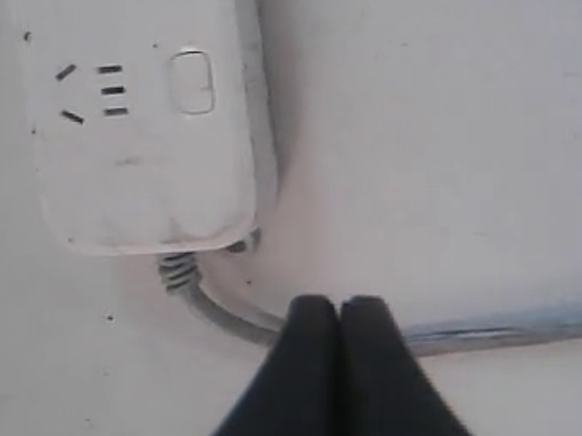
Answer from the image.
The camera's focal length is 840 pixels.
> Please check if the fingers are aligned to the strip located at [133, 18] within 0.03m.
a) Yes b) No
b) No
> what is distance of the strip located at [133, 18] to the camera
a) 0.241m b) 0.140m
a) 0.241m
